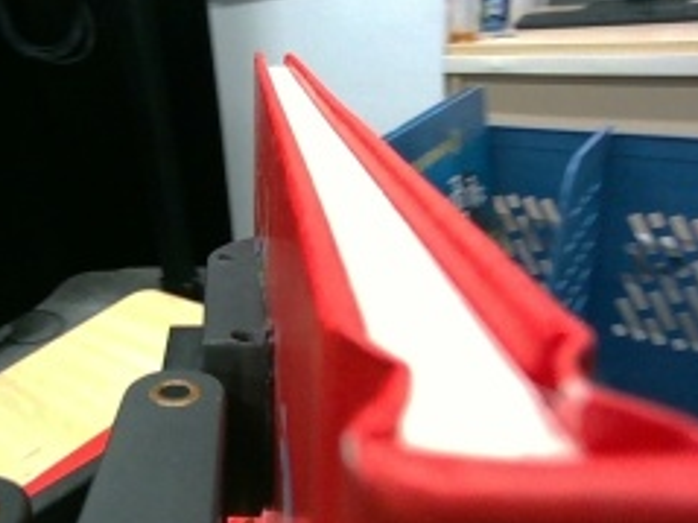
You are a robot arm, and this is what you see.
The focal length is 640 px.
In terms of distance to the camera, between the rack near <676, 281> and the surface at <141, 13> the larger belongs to the surface at <141, 13>.
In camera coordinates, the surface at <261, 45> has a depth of 5.8 ft.
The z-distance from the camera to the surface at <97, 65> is 5.4 ft.
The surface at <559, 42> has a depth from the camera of 4.8 ft.
